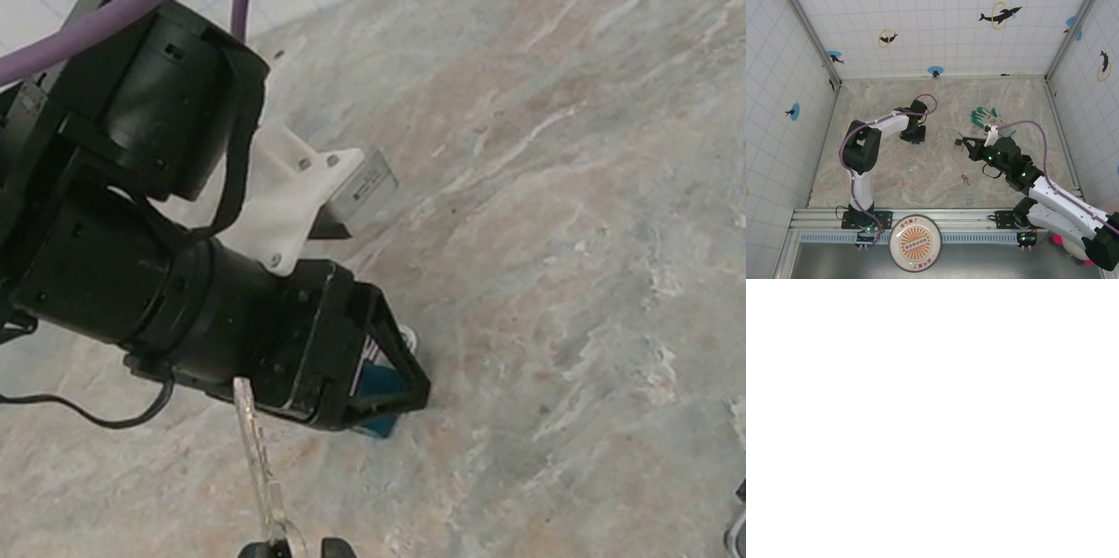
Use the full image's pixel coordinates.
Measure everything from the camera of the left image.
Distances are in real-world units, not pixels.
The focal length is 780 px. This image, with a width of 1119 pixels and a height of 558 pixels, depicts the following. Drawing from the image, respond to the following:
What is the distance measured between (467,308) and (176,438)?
21.6cm

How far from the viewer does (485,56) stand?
54.0cm

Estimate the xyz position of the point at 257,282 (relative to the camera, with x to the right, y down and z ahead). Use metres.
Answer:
(-0.048, 0.001, 0.314)

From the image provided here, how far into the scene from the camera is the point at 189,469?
0.469 m

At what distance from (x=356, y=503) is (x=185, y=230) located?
0.558ft

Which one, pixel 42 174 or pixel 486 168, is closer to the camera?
pixel 42 174

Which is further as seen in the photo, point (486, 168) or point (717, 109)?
point (486, 168)

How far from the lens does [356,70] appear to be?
0.641m

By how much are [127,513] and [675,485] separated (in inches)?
13.07

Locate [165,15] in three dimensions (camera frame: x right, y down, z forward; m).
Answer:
(-0.068, -0.087, 0.251)

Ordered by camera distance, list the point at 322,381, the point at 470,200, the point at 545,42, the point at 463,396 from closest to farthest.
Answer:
the point at 322,381
the point at 463,396
the point at 470,200
the point at 545,42

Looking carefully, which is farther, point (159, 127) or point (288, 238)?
point (288, 238)

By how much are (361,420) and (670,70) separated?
250mm

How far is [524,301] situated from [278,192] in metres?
0.136

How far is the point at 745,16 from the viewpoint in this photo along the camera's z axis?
420 millimetres

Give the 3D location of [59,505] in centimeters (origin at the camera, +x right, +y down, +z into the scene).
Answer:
(-22.6, 16.3, 53.1)

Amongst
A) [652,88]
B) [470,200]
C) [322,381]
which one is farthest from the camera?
[470,200]

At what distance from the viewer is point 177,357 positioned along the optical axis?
0.295 meters

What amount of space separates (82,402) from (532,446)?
15.43 inches

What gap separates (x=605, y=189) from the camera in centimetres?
40.6

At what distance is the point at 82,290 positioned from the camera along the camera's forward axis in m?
0.261

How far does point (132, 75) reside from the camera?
9.89 inches

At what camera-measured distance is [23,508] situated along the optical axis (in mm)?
557
